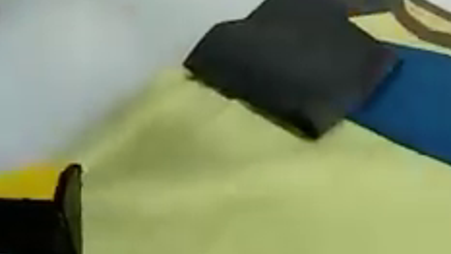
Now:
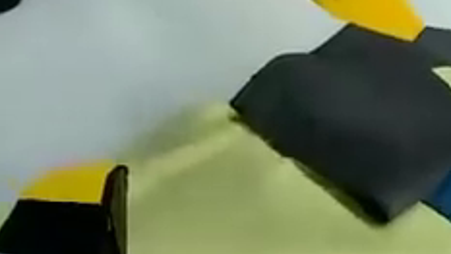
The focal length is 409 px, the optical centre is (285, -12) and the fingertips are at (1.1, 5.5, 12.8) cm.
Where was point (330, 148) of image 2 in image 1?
[265, 88]
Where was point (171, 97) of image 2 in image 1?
[133, 70]
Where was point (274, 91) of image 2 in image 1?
[217, 51]
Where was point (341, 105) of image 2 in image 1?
[271, 54]
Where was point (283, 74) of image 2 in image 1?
[223, 37]
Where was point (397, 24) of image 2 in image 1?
out of view
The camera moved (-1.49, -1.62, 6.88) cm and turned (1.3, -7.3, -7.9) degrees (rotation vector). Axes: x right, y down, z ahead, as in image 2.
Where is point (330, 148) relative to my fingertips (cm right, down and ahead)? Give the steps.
Same point in image 1: (265, 88)
Lens distortion: too large to triangulate
Depth ≈ 24.7 cm
Right of the camera ≈ 2.8 cm
Down from the camera ≈ 10.3 cm
From the fingertips = (right, down, depth) − fingertips = (2.8, 10.3, 24.7) − (1.1, 5.5, 12.8) = (1.7, 4.8, 11.9) cm
Between the fingers? no
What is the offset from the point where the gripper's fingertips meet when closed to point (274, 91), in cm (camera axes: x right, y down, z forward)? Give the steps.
Same point in image 1: (217, 51)
Lens distortion: small
Corrected for the turn = (217, 51) rotated by (-1.3, 7.3, 7.9) degrees = (261, 53)
Parallax in y = 53 − 91 = -38 px
Pixels from centre = 53 − (-12) = 65 px
Depth = (focal length × move down − pixels from centre × move ahead) / parallax = (409 × (-1.62) − 65 × 6.88) / (-38) = (-662.58 − 447.2) / (-38) = -1109.78 / (-38) = 29.2 cm
Right of the camera = (x − centre x) × depth / focal length = (274 − 285) × 29.2 / 409 = -0.8 cm
Down from the camera = (y − centre y) × depth / focal length = (91 − (-12)) × 29.2 / 409 = 7.4 cm
From the fingertips = (right, down, depth) − fingertips = (-0.8, 7.4, 29.2) − (1.1, 5.5, 12.8) = (-1.9, 1.9, 16.4) cm
Between the fingers? no
